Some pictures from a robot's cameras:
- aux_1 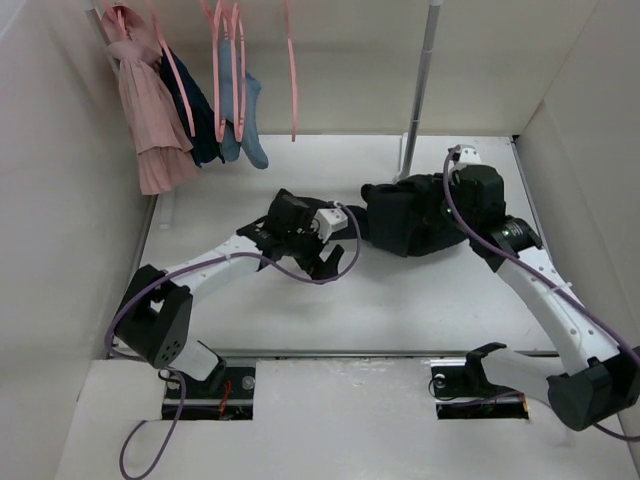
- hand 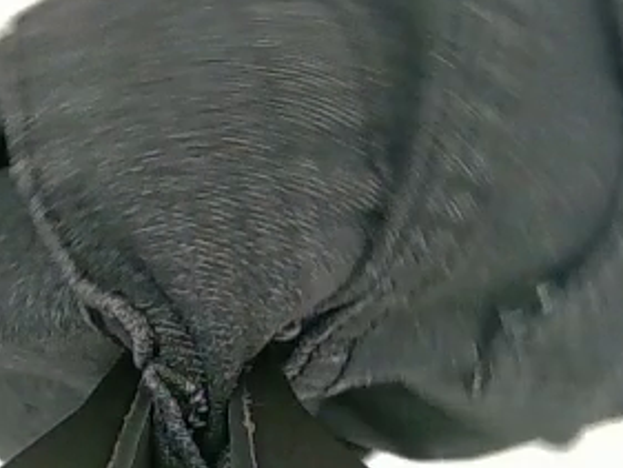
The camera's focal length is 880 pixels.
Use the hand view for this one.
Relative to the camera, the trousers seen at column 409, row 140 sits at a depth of 13 cm.
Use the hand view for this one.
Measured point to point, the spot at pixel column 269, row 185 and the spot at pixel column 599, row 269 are 7 cm apart.
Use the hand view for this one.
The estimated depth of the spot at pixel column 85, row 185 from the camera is 12 cm.
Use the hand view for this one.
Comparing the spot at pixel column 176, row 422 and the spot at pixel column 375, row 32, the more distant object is the spot at pixel column 375, row 32.
